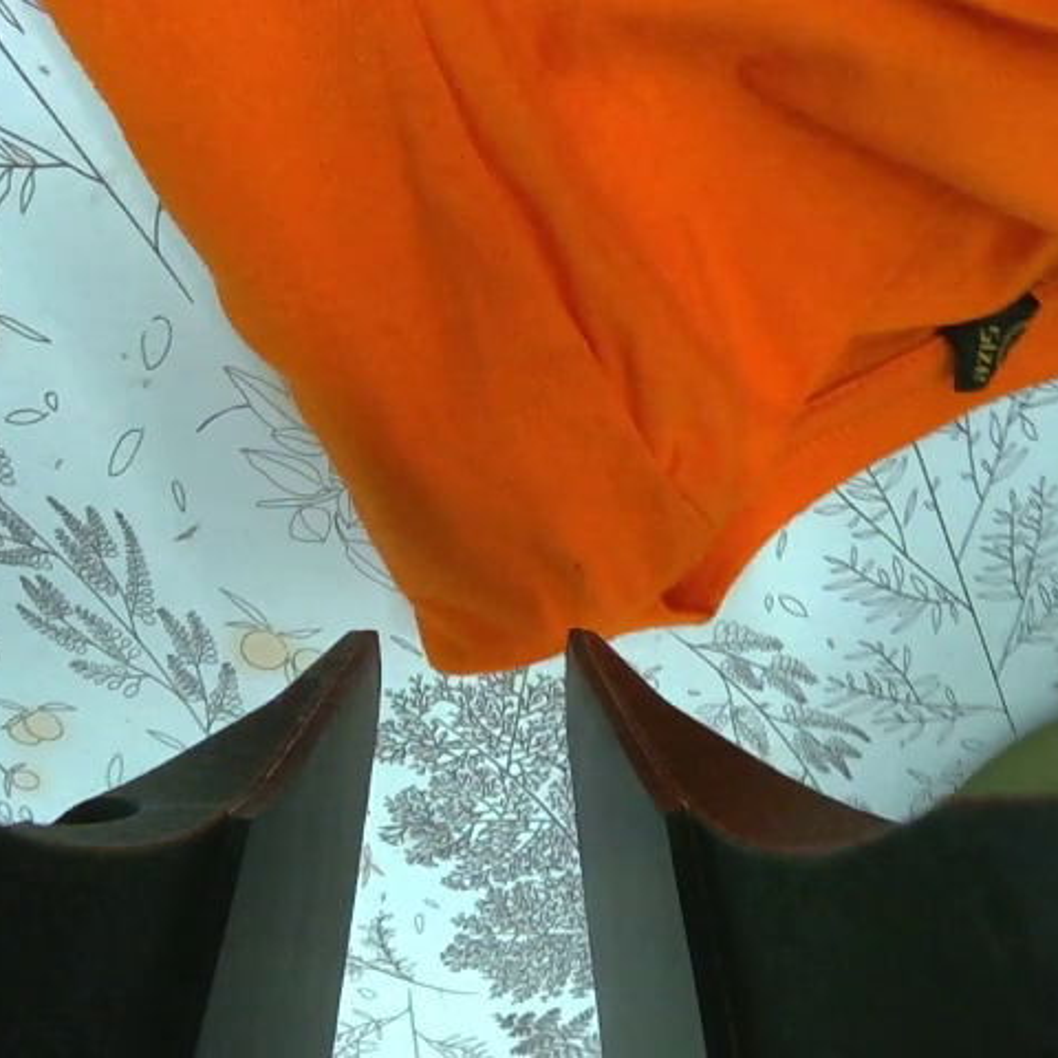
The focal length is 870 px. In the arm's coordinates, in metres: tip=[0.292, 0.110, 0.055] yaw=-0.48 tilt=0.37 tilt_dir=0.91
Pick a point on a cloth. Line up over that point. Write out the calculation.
Cloth: pixel (598, 276)
Spot straight below the gripper: (463, 567)
Gap right in the picture: about 0.024 m
Gap up in the picture: about 0.056 m
Picture right, in the arm's axes = (cos(yaw), sin(yaw)) = (cos(-0.48), sin(-0.48)) = (0.887, -0.462)
Picture up, in the arm's axes = (-sin(yaw), cos(yaw)) = (0.462, 0.887)
Move = gap right * picture right + gap up * picture up = 0.024 * (0.887, -0.462) + 0.056 * (0.462, 0.887) = (0.047, 0.039) m
New position = tip + move = (0.292, 0.110) + (0.047, 0.039) = (0.339, 0.149) m
Length of the move = sqrt(0.047^2 + 0.039^2) = 0.061 m
Lined up before the move (within 0.02 m)? 0.061 >= 0.02, so no
